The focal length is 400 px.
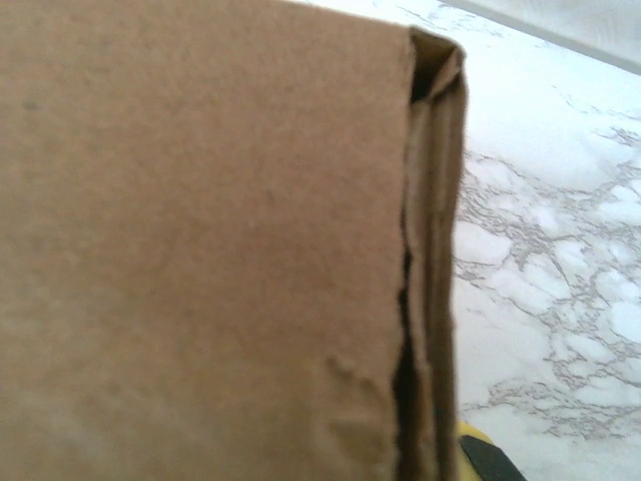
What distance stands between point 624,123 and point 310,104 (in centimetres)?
29.8

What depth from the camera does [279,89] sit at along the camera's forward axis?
0.06 meters

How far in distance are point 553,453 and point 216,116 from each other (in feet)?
0.67

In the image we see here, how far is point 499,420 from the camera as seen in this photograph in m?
0.18

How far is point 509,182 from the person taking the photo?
234mm

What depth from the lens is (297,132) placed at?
0.06 m

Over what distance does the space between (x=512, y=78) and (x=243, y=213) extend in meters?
0.28

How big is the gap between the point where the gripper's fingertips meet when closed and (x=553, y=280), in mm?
174

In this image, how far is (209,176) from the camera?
58mm

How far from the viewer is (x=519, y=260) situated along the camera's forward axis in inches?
8.41

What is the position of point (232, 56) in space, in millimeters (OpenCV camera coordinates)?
(-14, -30, 63)

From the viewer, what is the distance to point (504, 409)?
0.596ft

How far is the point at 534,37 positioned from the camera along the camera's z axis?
0.952ft

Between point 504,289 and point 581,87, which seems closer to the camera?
point 504,289

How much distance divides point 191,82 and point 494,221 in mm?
199

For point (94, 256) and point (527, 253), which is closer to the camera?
point (94, 256)

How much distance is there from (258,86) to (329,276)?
32mm

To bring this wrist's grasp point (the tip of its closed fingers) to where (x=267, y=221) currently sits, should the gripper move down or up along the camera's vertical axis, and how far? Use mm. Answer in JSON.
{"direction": "up", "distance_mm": 39}

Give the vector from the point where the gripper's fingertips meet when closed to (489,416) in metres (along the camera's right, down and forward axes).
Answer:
(0.077, 0.043, 0.086)

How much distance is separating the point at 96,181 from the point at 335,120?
37 mm

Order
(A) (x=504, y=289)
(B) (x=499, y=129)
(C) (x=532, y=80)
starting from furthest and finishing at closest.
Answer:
(C) (x=532, y=80) > (B) (x=499, y=129) > (A) (x=504, y=289)

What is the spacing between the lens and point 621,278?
0.718ft

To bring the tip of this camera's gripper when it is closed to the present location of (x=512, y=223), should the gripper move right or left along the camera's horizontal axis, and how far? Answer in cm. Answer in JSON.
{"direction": "right", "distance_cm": 10.8}

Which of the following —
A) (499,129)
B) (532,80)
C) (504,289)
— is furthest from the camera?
(532,80)

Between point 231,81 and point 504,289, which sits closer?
point 231,81

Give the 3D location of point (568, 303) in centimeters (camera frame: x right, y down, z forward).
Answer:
(13.2, 3.2, 20.8)

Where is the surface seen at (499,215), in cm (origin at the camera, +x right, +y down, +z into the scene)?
(10.2, -1.6, 22.3)
